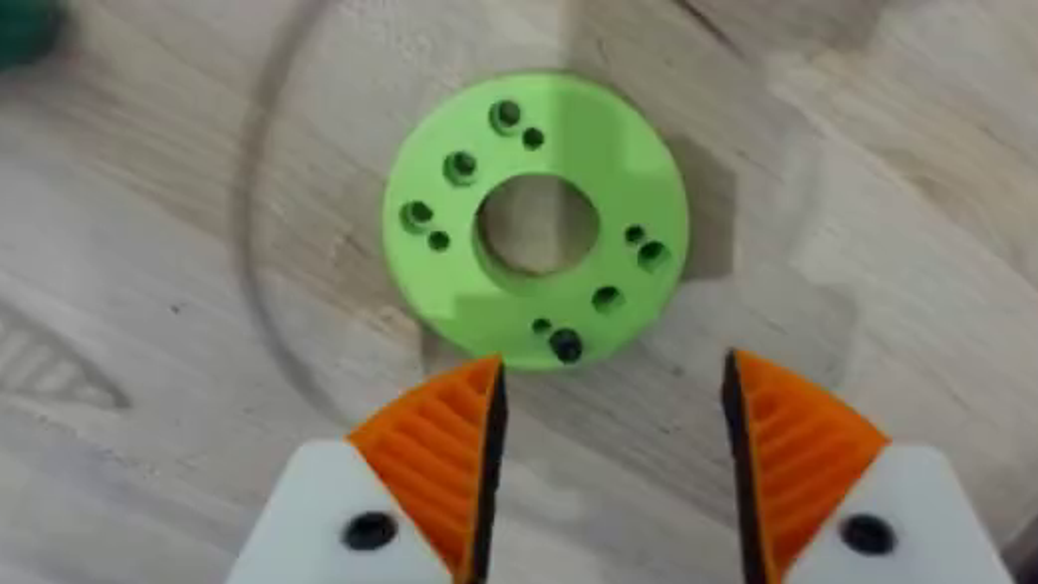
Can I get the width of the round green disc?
0.087 m

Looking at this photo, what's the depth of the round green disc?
0.197 m

